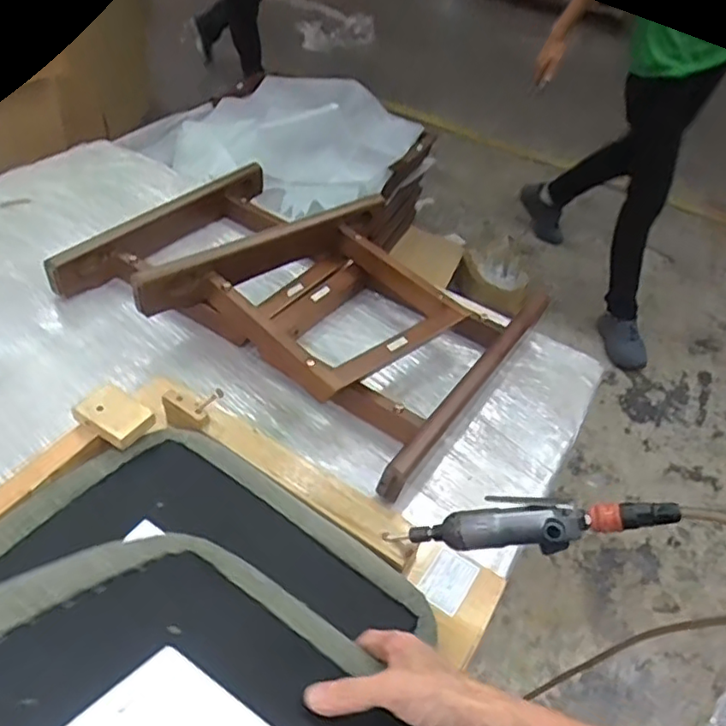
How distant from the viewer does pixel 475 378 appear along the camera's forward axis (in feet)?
2.858

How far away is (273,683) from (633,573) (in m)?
1.439

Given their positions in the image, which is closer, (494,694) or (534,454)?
(494,694)

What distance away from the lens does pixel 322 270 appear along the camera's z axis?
1020 mm

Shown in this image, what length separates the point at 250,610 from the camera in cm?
49.5

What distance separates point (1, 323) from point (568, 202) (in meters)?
2.090

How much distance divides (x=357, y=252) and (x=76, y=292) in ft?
1.478

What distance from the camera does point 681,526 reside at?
1.766 m

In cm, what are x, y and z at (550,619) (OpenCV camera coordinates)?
(45.5, 62.1, 150.3)

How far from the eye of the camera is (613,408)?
6.811 ft

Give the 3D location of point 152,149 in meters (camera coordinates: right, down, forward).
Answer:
(-0.553, -0.562, 1.635)

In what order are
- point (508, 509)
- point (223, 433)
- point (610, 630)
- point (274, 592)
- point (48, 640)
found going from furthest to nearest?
point (610, 630) → point (223, 433) → point (508, 509) → point (274, 592) → point (48, 640)

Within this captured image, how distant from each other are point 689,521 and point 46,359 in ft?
5.592

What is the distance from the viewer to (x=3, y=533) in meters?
0.608

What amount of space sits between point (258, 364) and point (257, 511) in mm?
279

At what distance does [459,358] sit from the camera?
1.000m

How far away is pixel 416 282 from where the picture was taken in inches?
38.65

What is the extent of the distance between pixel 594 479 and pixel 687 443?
0.427 m

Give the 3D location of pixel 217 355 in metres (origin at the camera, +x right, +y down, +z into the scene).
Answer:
(-0.217, -0.011, 0.923)

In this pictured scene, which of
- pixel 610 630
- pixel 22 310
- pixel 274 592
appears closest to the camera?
pixel 274 592

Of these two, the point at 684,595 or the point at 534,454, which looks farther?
the point at 684,595

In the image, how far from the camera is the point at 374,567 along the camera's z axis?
0.654 meters

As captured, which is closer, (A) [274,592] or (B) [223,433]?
(A) [274,592]
